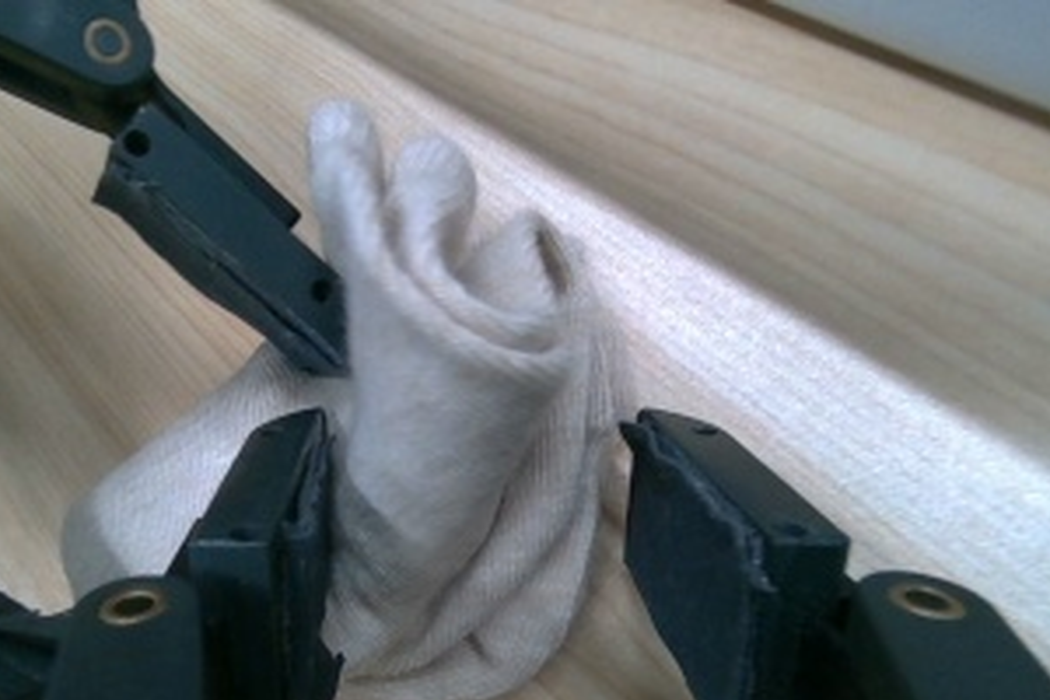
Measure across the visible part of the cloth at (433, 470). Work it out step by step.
Actual span ≈ 5.1 cm
Edges: (252, 359), (589, 566)
Apparent span = √((589 - 252)² + (566 - 359)²) = 395 px
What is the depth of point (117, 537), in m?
0.098
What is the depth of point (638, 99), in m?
0.136
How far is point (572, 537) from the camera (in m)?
0.095
